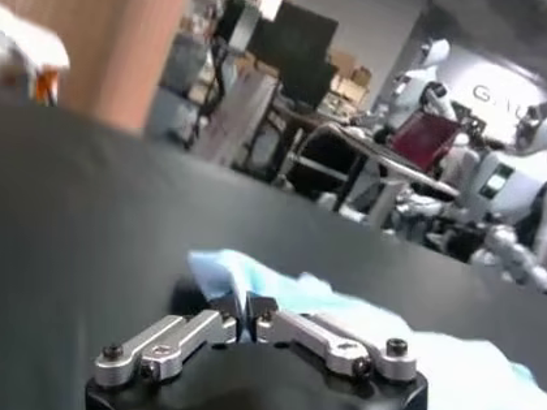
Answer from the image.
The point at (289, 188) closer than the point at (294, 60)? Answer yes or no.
no
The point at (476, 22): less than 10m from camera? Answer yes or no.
yes
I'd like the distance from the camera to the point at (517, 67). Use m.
approximately 6.41m
